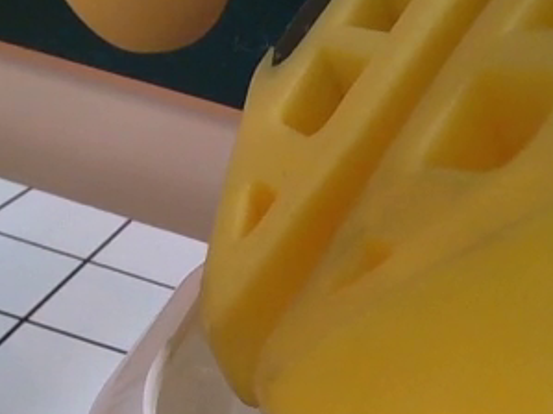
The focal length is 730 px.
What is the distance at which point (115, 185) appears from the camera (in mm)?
743

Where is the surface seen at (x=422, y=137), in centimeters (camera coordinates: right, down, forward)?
(1.2, -0.6, 6.2)

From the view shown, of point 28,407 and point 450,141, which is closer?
point 450,141

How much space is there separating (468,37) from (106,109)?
0.685m

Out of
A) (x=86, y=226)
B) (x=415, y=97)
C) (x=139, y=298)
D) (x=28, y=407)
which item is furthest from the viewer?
(x=86, y=226)

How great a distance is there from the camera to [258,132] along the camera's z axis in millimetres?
82

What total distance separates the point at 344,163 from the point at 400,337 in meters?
0.021

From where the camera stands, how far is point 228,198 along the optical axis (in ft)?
0.256

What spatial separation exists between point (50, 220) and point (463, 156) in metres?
0.625

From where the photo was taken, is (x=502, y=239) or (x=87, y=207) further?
(x=87, y=207)

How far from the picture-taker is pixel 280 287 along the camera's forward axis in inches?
2.68

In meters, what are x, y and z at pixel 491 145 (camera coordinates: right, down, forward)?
(0.018, -0.005, 0.062)

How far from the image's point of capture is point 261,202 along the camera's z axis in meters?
0.076

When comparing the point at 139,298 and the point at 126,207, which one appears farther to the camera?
the point at 126,207

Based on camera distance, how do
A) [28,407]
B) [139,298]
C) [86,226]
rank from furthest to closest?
[86,226] > [139,298] > [28,407]

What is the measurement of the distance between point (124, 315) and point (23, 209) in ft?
0.574

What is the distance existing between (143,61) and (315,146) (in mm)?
655

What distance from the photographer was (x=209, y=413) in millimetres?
75

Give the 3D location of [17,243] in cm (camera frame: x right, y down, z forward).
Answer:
(-20.9, 3.0, 60.0)

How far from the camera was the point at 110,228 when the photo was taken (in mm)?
660

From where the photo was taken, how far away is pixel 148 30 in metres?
0.691

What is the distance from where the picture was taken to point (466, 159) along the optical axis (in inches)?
2.42

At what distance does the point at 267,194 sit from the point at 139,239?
1.942ft
